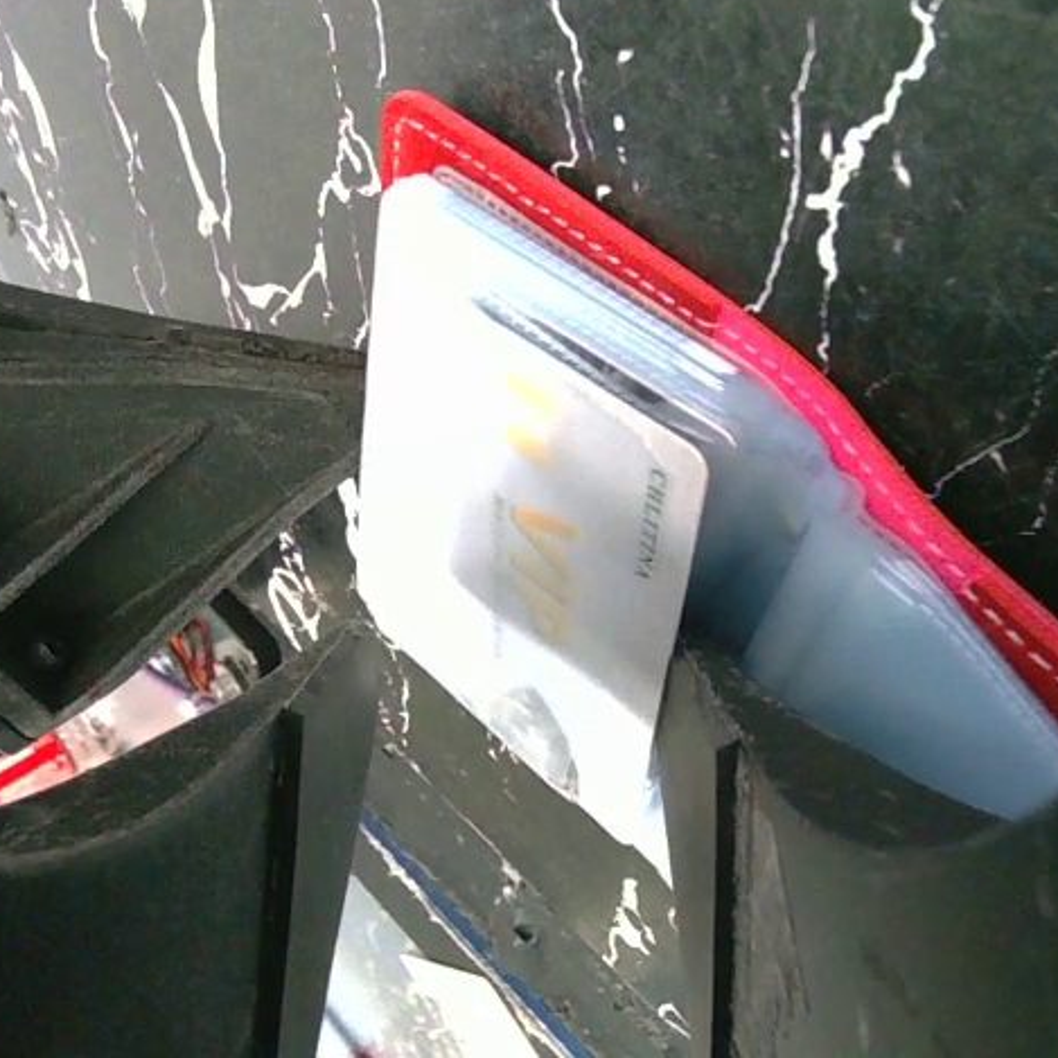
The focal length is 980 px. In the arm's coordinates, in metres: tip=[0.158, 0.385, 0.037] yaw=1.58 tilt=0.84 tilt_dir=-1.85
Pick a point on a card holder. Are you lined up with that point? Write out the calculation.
Card holder: pixel (779, 371)
Where the gripper would land if it went straight down: (511, 642)
Gap right in the picture ≈ 0.027 m
Gap up in the picture ≈ 0.051 m
Picture right, in the arm's axes = (cos(yaw), sin(yaw)) = (cos(1.58), sin(1.58)) = (-0.009, 1.000)
Picture up, in the arm's axes = (-sin(yaw), cos(yaw)) = (-1.000, -0.009)
Move = gap right * picture right + gap up * picture up = 0.027 * (-0.009, 1.000) + 0.051 * (-1.000, -0.009) = (-0.051, 0.027) m
New position = tip + move = (0.158, 0.385) + (-0.051, 0.027) = (0.107, 0.412) m
Distance to move = sqrt((-0.051)^2 + 0.027^2) = 0.058 m
Lined up (within 0.02 m)? 0.058 >= 0.02, so no
